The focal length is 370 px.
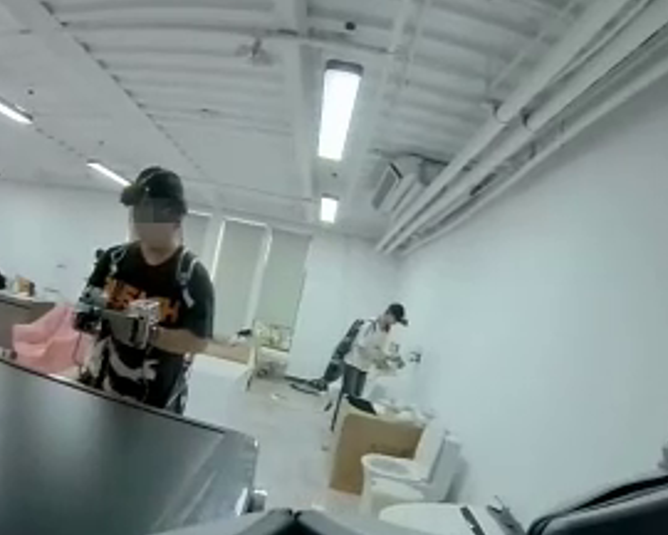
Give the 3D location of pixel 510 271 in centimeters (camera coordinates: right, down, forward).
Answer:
(125.9, 0.2, 259.2)

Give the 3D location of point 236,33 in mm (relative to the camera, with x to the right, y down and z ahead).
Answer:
(-497, -1294, 1886)

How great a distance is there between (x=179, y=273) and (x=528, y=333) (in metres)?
2.00

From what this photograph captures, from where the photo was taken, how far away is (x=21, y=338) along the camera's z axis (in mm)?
2746

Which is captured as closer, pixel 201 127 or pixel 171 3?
pixel 171 3

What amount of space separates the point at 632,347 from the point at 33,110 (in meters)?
5.48

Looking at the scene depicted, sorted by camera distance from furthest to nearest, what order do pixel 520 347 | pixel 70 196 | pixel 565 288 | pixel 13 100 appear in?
pixel 70 196 → pixel 13 100 → pixel 520 347 → pixel 565 288

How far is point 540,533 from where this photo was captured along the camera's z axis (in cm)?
13.4

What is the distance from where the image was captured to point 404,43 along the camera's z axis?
207.0 centimetres

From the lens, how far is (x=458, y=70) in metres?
2.22

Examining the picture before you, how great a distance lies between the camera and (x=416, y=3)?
1748 mm

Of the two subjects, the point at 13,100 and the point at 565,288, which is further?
the point at 13,100

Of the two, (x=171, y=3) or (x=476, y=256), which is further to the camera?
(x=476, y=256)

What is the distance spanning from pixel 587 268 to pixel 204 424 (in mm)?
1983

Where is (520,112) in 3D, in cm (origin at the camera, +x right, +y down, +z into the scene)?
(102.6, -86.6, 196.0)

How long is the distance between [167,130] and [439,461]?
13.721ft

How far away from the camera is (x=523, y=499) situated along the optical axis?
167.6 cm

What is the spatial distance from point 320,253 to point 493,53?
3.22m

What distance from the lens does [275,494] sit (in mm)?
2342

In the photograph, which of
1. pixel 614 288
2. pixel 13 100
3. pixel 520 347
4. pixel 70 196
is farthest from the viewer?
pixel 70 196

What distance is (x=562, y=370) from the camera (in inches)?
69.33

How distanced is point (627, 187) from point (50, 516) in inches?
86.80

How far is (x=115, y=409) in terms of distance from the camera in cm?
47.4
